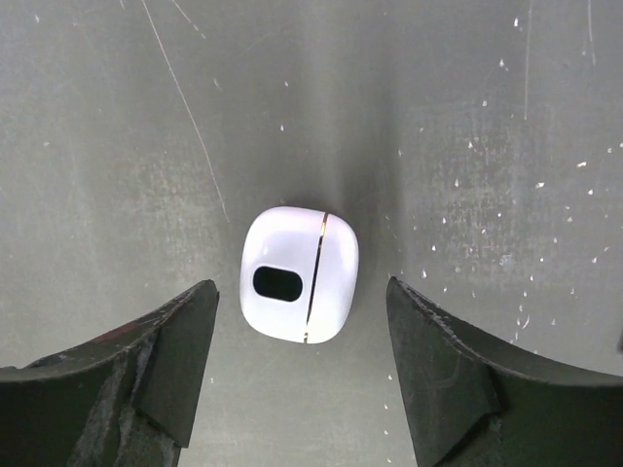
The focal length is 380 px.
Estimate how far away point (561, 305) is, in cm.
15.5
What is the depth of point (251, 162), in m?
0.15
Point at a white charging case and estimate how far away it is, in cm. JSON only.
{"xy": [302, 252], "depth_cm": 13.7}
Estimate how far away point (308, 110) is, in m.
0.15
